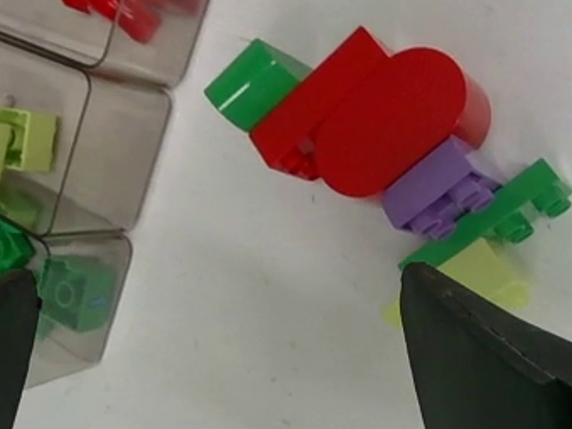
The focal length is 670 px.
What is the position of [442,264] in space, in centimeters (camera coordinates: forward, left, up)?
(24.2, -5.5, -1.8)

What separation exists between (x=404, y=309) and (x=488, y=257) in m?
0.10

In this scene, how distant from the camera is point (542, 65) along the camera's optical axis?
257mm

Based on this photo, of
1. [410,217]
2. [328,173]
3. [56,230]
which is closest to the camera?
[410,217]

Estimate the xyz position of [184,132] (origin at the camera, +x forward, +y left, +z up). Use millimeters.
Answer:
(329, 51, 41)

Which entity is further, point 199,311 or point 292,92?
point 199,311

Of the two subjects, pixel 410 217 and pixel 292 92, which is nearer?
pixel 410 217

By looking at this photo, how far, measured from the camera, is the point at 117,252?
335 mm

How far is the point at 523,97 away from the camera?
0.26 m

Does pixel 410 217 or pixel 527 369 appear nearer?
pixel 527 369

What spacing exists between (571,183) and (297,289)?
0.397 ft

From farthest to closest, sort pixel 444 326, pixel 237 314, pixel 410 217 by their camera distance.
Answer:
pixel 237 314 → pixel 410 217 → pixel 444 326

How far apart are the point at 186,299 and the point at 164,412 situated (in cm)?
6.0

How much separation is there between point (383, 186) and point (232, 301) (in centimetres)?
11.0

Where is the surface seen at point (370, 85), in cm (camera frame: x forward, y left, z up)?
(24.8, -3.1, 4.8)

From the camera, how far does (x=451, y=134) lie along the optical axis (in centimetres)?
23.3

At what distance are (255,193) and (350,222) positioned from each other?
0.05 m

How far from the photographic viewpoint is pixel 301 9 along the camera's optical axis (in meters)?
0.30

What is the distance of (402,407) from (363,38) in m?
0.15

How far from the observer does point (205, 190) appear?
324 mm

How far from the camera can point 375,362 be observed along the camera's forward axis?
0.946 feet

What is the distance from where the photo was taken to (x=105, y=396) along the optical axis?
354mm

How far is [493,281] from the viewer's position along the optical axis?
0.765ft
